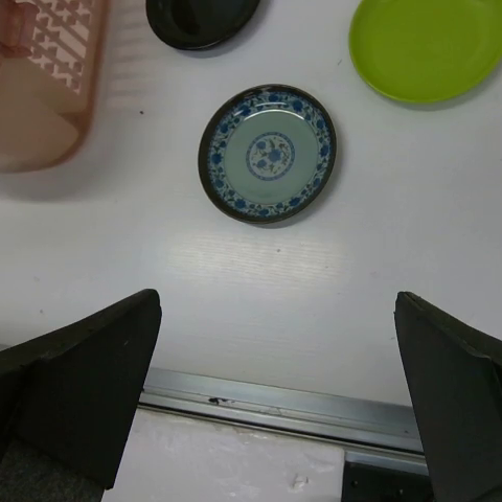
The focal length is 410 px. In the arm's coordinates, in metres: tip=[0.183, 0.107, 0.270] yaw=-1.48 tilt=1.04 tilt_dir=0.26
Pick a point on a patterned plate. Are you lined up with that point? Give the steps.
Patterned plate: at (267, 152)
Spot straight below the gripper: (362, 304)
Offset right in the picture ≈ -0.097 m
Offset up in the picture ≈ 0.161 m
Picture right, in the arm's axes = (cos(yaw), sin(yaw)) = (cos(-1.48), sin(-1.48)) = (0.091, -0.996)
Picture up, in the arm's axes = (-sin(yaw), cos(yaw)) = (0.996, 0.091)
Move = offset right × picture right + offset up × picture up = -0.097 × (0.091, -0.996) + 0.161 × (0.996, 0.091) = (0.152, 0.111) m
Target = tip + move = (0.183, 0.107) + (0.152, 0.111) = (0.335, 0.218) m
Length of the move = √(0.152² + 0.111²) = 0.188 m
Lined up (within 0.02 m)? 0.188 ≥ 0.02, so no
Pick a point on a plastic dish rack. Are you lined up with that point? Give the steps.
Plastic dish rack: at (23, 58)
Spot straight below the gripper: (362, 304)
Offset right in the picture ≈ -0.288 m
Offset up in the picture ≈ 0.224 m
Picture right, in the arm's axes = (cos(yaw), sin(yaw)) = (cos(-1.48), sin(-1.48)) = (0.091, -0.996)
Picture up, in the arm's axes = (-sin(yaw), cos(yaw)) = (0.996, 0.091)
Move = offset right × picture right + offset up × picture up = -0.288 × (0.091, -0.996) + 0.224 × (0.996, 0.091) = (0.197, 0.307) m
Target = tip + move = (0.183, 0.107) + (0.197, 0.307) = (0.380, 0.414) m
Length of the move = √(0.197² + 0.307²) = 0.365 m
Lined up (within 0.02 m)? 0.365 ≥ 0.02, so no
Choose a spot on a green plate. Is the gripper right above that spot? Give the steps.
Green plate: at (420, 51)
Spot straight below the gripper: (362, 304)
Offset right in the picture ≈ 0.065 m
Offset up in the picture ≈ 0.250 m
Picture right, in the arm's axes = (cos(yaw), sin(yaw)) = (cos(-1.48), sin(-1.48)) = (0.091, -0.996)
Picture up, in the arm's axes = (-sin(yaw), cos(yaw)) = (0.996, 0.091)
Move = offset right × picture right + offset up × picture up = 0.065 × (0.091, -0.996) + 0.250 × (0.996, 0.091) = (0.255, -0.042) m
Target = tip + move = (0.183, 0.107) + (0.255, -0.042) = (0.438, 0.065) m
Length of the move = √(0.255² + (-0.042)²) = 0.258 m
Lined up (within 0.02 m)? 0.258 ≥ 0.02, so no
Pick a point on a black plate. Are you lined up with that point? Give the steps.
Black plate: at (190, 25)
Spot straight below the gripper: (362, 304)
Offset right in the picture ≈ -0.190 m
Offset up in the picture ≈ 0.325 m
Picture right, in the arm's axes = (cos(yaw), sin(yaw)) = (cos(-1.48), sin(-1.48)) = (0.091, -0.996)
Picture up, in the arm's axes = (-sin(yaw), cos(yaw)) = (0.996, 0.091)
Move = offset right × picture right + offset up × picture up = -0.190 × (0.091, -0.996) + 0.325 × (0.996, 0.091) = (0.306, 0.219) m
Target = tip + move = (0.183, 0.107) + (0.306, 0.219) = (0.489, 0.326) m
Length of the move = √(0.306² + 0.219²) = 0.376 m
Lined up (within 0.02 m)? 0.376 ≥ 0.02, so no
